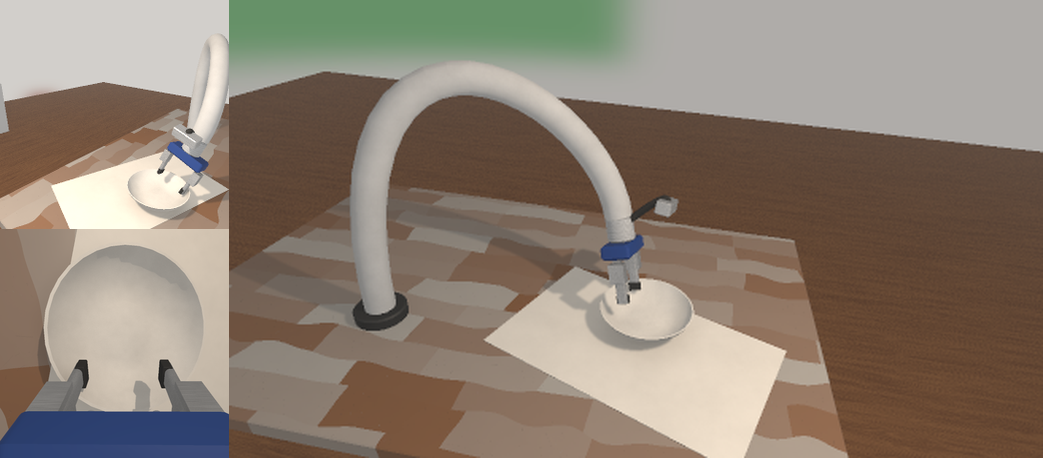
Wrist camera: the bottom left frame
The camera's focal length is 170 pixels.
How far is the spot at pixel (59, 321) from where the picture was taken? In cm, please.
I'd estimate 17.2 cm.
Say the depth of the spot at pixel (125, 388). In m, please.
The depth is 0.203 m.
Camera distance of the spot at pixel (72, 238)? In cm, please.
Approximately 19.3 cm.
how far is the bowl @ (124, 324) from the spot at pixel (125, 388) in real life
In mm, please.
They're about 76 mm apart.
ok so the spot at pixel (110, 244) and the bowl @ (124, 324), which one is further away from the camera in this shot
The farther one is the bowl @ (124, 324).
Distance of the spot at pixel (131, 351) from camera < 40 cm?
yes
